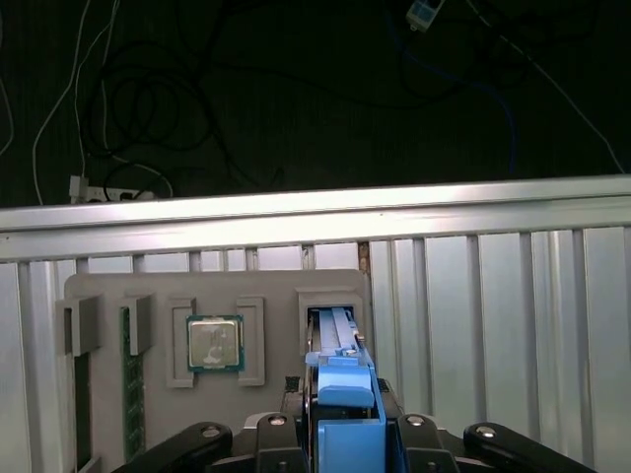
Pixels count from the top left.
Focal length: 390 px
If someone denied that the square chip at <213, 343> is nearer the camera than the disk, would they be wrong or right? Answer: right
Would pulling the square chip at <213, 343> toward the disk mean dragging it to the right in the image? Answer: yes
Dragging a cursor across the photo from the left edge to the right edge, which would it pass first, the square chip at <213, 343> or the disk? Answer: the square chip
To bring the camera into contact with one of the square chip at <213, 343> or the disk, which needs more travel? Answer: the square chip
